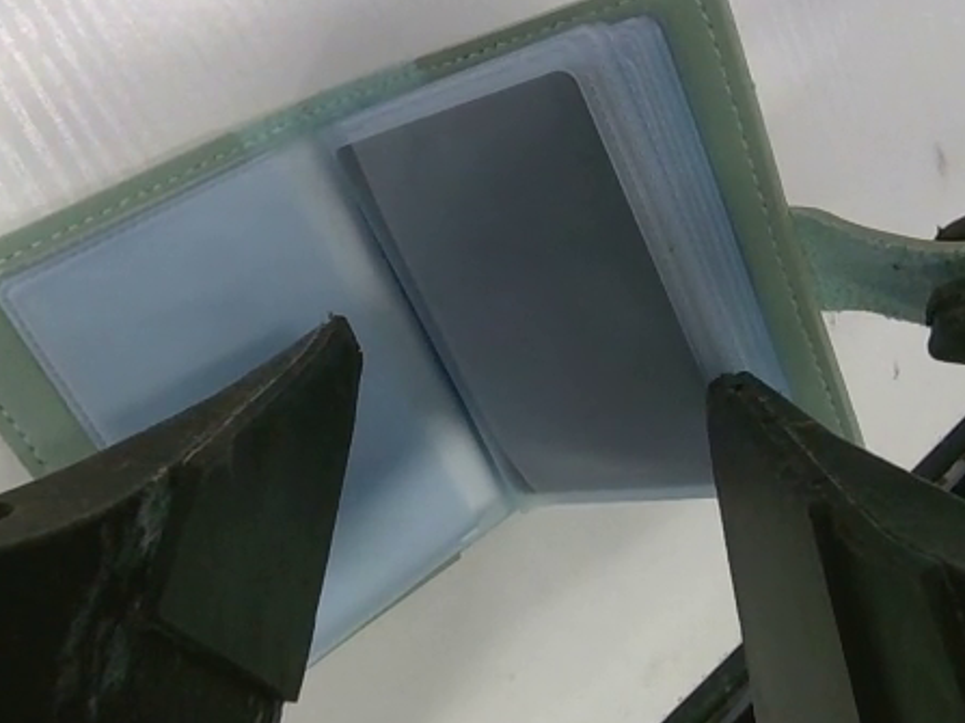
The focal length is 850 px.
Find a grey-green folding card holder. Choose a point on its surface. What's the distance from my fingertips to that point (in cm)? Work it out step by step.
Where the fingertips would meet: pixel (532, 393), depth ≈ 14.9 cm
Grey-green folding card holder: pixel (9, 309), depth ≈ 14.2 cm
Ahead = object depth - fingertip depth = 14.2 - 14.9 = -0.7 cm
Right of the fingertips ≈ -8.8 cm
Down from the fingertips ≈ -1.5 cm
Straight-line distance = √(ahead² + right² + down²) = √((-0.7)² + (-8.8)² + (-1.5)²) = 9.0 cm
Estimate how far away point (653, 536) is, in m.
0.22
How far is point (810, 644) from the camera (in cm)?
9.0
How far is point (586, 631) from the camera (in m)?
0.22
